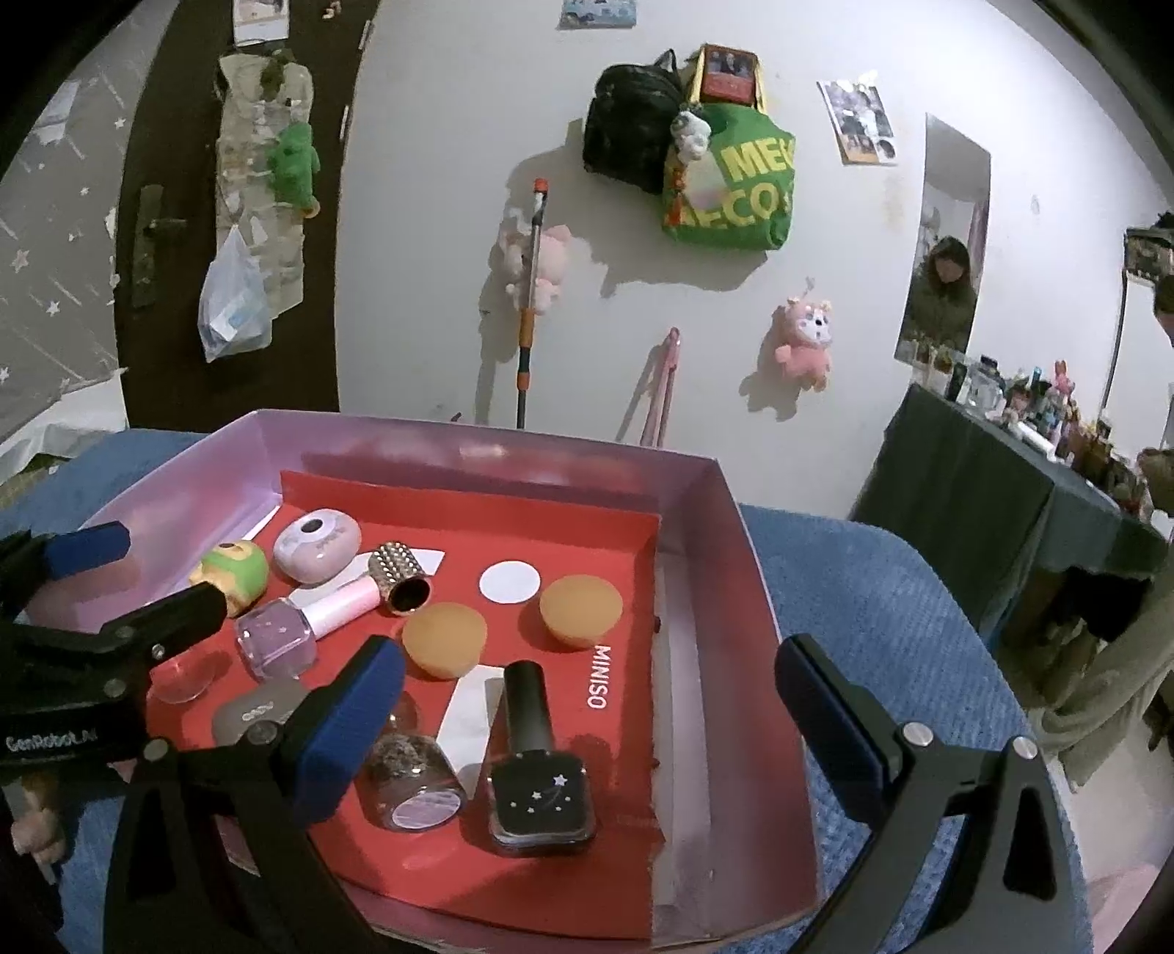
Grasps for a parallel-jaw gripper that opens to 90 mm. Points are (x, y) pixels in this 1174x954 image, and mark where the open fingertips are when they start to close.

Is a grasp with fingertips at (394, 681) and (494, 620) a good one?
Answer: Yes

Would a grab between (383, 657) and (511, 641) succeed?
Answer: Yes

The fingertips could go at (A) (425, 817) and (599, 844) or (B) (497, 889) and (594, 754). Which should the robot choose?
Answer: B

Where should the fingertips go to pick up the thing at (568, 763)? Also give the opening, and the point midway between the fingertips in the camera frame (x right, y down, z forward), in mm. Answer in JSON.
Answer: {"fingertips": [[473, 751], [623, 802]], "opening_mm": 58, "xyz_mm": [-15, 97, 141]}

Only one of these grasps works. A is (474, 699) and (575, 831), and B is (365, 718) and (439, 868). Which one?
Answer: B

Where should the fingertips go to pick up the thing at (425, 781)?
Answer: [[373, 836], [460, 751]]

